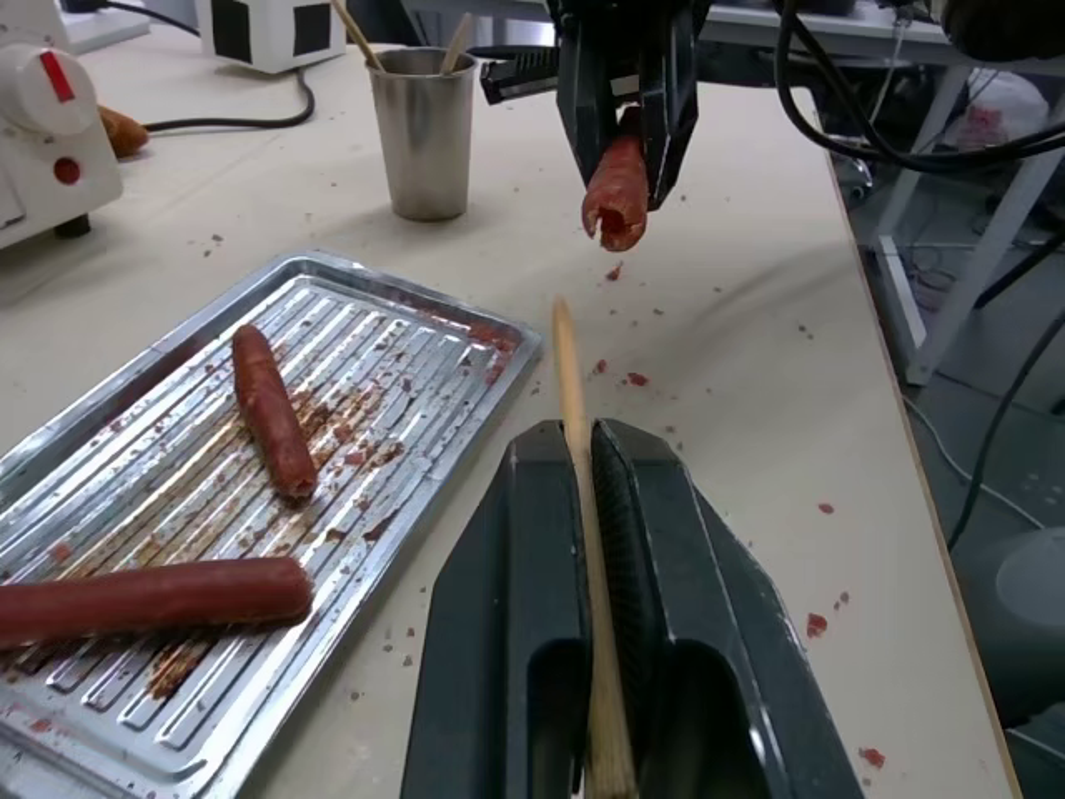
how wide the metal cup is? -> 2.1 in
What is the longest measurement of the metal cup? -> 3.9 in
